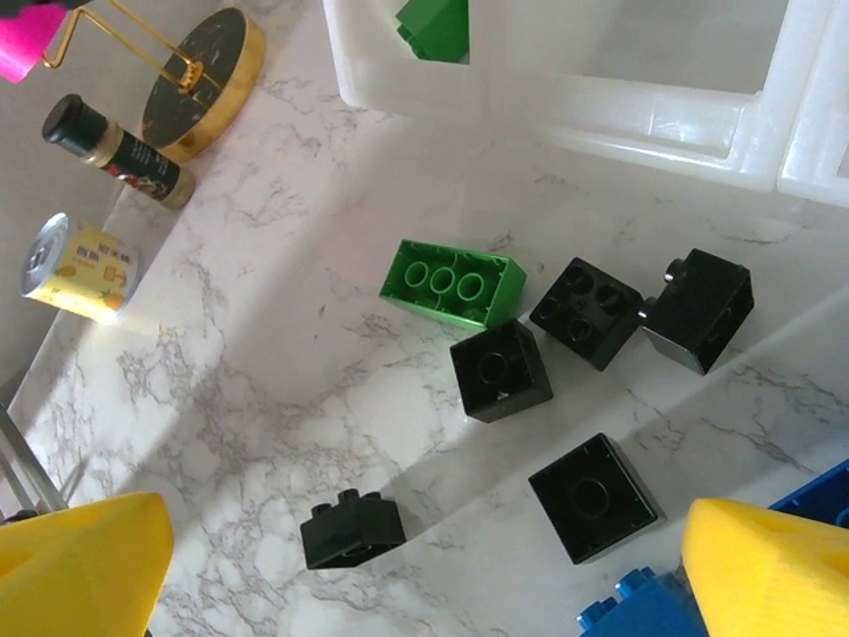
Question: Is the pixel column number of the blue lego at <655, 607> lower than that of the image's centre column?
Answer: No.

Question: If the robot's rightward approach in the camera view was meant to end in line with the blue lego at <655, 607>, which error did it make, overshot or stopped short?
Answer: Stopped short.

Question: From the camera's view, the space between the green lego at <464, 288> and the small bottle at <74, 126> lies on which side of the small bottle at <74, 126>, left or right?
Answer: Right.

Question: Which direction, left or right from the camera's perspective, does the small bottle at <74, 126> travel if someone pushes it directly toward the green lego at <464, 288>?
Answer: Right.

